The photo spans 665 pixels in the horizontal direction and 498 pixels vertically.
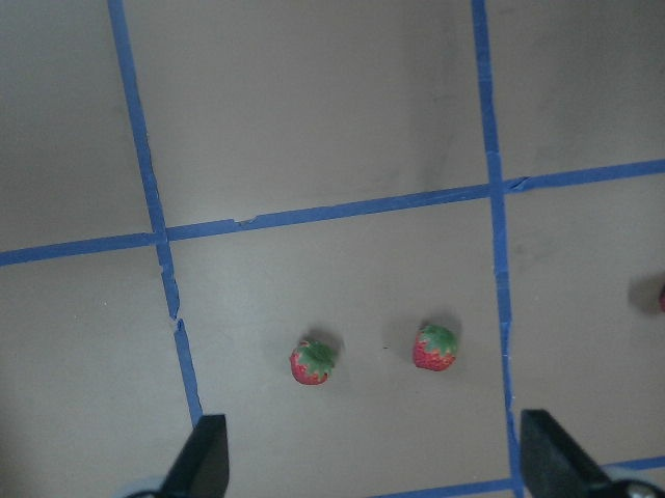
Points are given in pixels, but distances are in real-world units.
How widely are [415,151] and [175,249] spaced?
0.186 metres

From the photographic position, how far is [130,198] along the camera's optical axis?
342 mm

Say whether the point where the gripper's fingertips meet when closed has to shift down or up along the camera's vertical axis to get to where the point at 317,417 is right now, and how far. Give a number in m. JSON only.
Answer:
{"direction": "down", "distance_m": 0.073}

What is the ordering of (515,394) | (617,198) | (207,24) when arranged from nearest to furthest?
1. (207,24)
2. (617,198)
3. (515,394)

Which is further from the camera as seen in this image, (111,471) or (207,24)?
(111,471)

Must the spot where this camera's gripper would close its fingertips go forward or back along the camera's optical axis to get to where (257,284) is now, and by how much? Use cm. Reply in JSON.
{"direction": "forward", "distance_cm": 19.6}

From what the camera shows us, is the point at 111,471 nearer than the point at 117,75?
No

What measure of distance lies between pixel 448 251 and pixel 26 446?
14.15 inches

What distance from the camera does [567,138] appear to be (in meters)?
0.341

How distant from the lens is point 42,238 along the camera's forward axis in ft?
1.135

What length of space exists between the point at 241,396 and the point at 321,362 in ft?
0.252

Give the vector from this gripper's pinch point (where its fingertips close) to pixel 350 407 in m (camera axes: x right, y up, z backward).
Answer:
(0.001, -0.064, -0.215)

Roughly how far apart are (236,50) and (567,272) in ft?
0.938

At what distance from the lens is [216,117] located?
1.094 feet

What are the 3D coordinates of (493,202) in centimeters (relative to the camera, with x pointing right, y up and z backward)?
(11.5, 3.5, -34.8)

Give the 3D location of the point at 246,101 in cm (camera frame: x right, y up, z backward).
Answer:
(-6.0, 10.3, -33.2)

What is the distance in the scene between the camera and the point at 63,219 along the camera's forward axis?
1.128ft

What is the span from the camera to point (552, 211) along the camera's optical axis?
350 millimetres

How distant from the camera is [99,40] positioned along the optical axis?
32.3 centimetres

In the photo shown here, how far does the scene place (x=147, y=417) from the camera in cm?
37.3

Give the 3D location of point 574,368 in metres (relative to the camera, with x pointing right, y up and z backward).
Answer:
(0.186, -0.092, -0.373)

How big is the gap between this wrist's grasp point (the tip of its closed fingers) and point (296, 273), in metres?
0.203

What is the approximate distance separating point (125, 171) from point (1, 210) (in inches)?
3.69

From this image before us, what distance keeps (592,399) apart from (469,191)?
0.195m

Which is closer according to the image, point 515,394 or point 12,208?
point 12,208

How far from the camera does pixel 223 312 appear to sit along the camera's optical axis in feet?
1.179

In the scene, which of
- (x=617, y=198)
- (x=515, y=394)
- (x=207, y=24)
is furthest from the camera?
(x=515, y=394)
